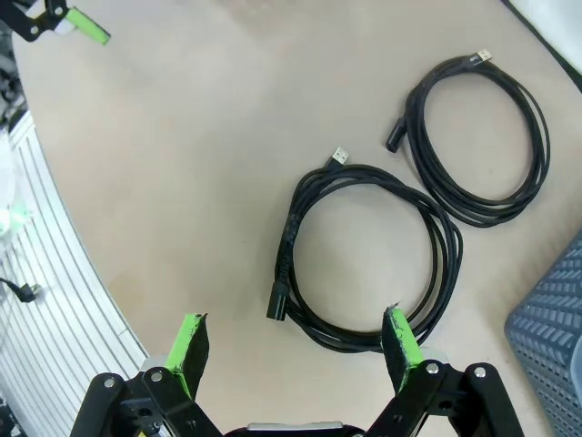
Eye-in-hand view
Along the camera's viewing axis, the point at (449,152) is 0.289 m out.
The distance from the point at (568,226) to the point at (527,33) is 0.246 m.
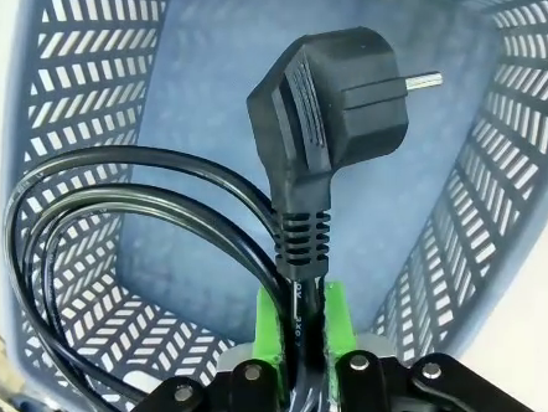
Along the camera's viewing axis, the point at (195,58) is 0.275 m out.
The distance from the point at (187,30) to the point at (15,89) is 0.126 m.
